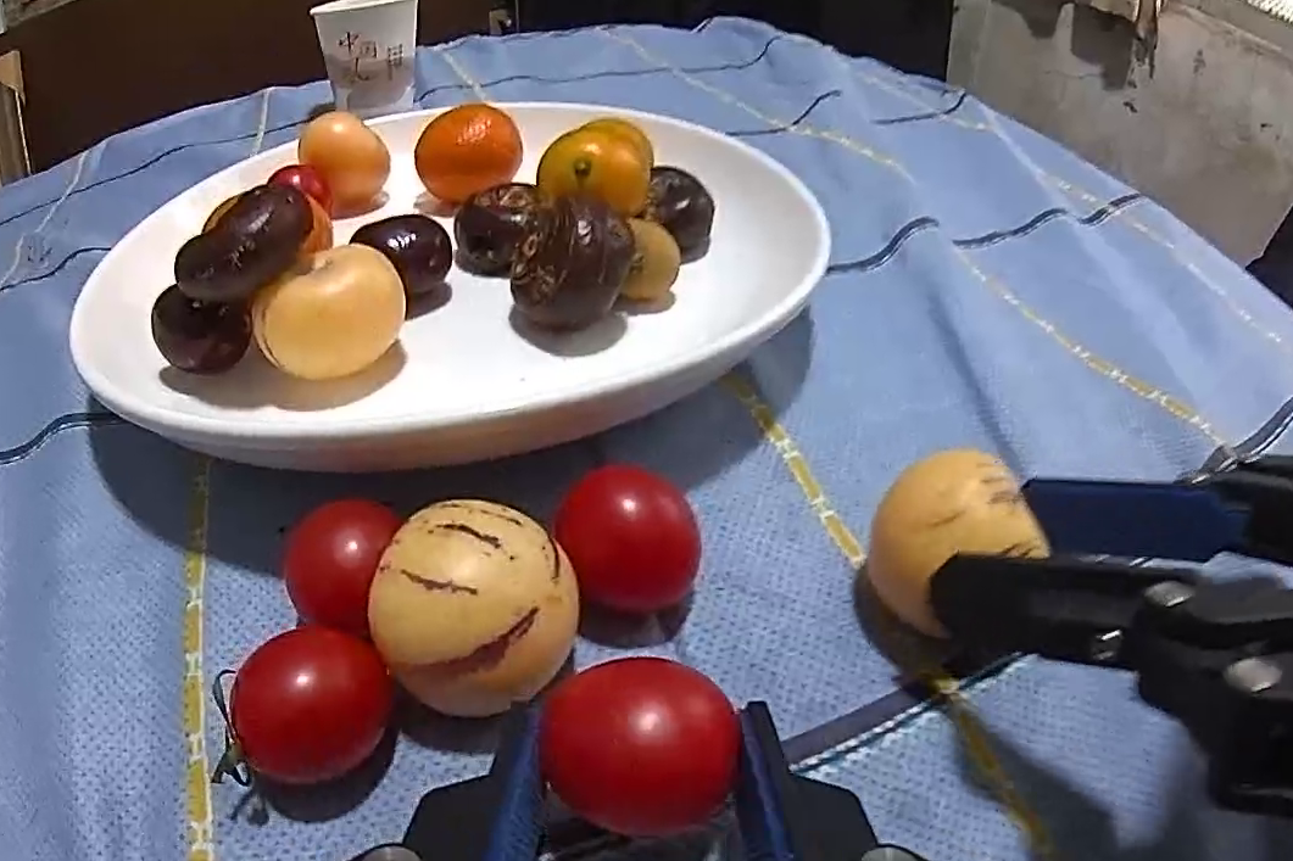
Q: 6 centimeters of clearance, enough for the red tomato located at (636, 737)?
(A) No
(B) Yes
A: B
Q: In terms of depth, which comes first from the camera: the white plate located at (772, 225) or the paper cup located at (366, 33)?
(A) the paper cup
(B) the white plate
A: B
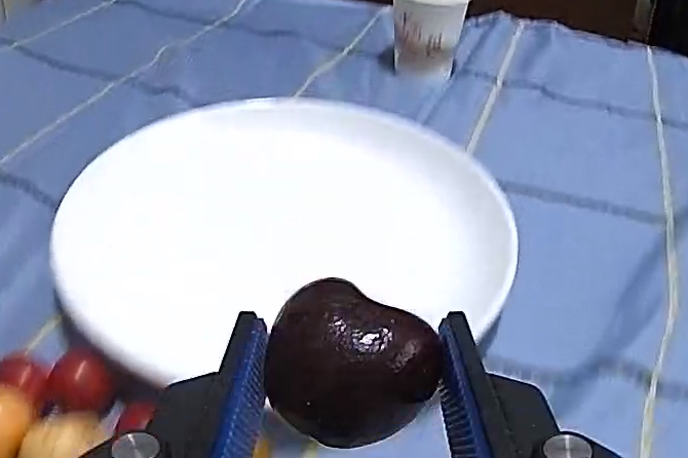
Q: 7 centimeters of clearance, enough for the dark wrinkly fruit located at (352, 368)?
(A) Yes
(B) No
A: A
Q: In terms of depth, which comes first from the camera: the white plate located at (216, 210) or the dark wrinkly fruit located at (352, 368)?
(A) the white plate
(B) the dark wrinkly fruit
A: B
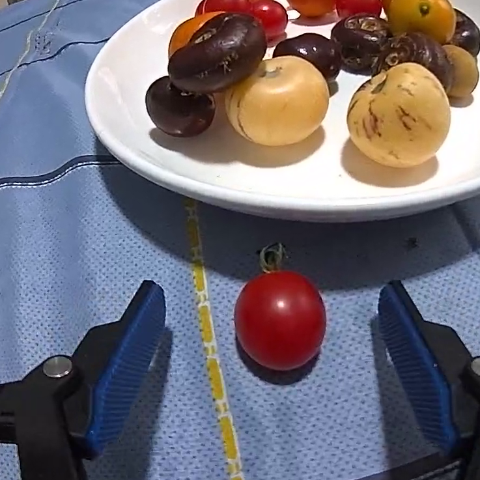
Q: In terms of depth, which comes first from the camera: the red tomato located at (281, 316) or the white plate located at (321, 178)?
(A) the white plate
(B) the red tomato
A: B
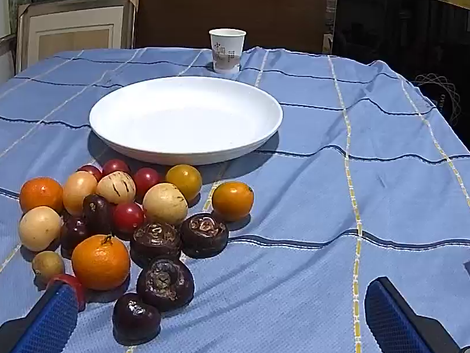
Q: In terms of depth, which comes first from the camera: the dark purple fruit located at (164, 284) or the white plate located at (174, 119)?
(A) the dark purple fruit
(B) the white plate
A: A
